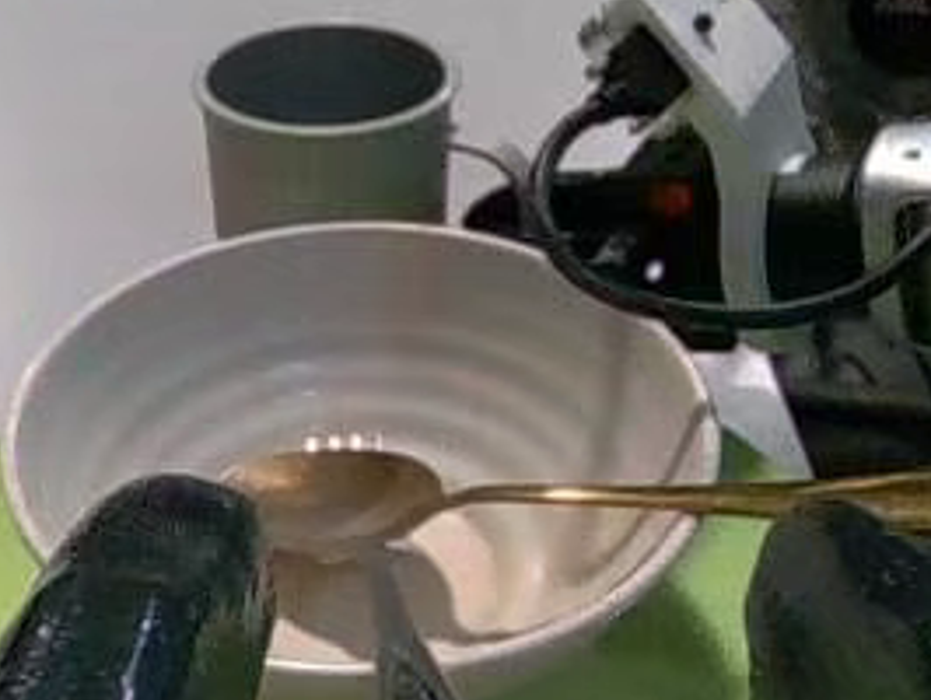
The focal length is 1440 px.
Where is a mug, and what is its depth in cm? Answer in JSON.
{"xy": [351, 134], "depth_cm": 37.0}
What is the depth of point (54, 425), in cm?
30.9
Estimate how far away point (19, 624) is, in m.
0.073
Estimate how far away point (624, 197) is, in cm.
35.7
